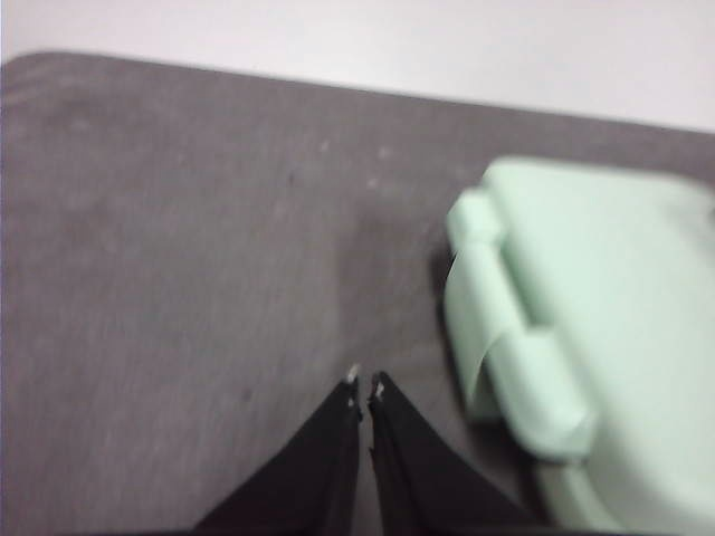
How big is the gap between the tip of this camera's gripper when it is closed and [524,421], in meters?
0.100

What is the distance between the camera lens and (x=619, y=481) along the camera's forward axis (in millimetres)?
174

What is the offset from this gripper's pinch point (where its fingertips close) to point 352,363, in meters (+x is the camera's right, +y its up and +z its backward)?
(-0.009, -0.026, -0.174)

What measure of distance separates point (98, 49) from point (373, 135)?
14.43 inches

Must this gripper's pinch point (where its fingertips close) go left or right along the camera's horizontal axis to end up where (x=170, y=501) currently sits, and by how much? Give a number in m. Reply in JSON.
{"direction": "left", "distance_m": 0.086}

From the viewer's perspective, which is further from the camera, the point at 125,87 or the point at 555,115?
the point at 555,115

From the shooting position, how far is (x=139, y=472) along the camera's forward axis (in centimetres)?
22.9

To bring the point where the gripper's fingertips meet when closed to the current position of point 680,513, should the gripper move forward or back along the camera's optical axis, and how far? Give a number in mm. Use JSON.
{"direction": "forward", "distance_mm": 37}

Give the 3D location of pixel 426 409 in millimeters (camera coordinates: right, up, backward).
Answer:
(33, -77, -278)

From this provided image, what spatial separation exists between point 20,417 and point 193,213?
0.191 metres

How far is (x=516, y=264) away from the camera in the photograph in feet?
0.884

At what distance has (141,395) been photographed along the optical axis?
0.855 feet

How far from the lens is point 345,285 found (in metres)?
0.353

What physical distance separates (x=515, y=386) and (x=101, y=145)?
41.7cm

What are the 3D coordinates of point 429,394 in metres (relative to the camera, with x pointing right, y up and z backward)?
(0.036, -0.071, -0.286)

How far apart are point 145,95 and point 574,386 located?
53.5 cm

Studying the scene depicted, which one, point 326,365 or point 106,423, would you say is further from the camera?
point 326,365

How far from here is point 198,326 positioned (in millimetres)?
303

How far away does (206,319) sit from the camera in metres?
0.308

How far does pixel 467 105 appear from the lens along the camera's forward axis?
682 millimetres

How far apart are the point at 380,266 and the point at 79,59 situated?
19.60 inches

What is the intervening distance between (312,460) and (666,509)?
0.457 feet

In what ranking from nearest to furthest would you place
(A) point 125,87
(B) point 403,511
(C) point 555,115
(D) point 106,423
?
(B) point 403,511
(D) point 106,423
(A) point 125,87
(C) point 555,115

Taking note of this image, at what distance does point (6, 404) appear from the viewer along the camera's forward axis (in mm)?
246

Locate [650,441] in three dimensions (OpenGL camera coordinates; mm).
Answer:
(97, -59, -174)

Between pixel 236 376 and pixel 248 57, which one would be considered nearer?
pixel 236 376

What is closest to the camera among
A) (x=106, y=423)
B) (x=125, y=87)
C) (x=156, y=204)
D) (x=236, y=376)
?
(x=106, y=423)
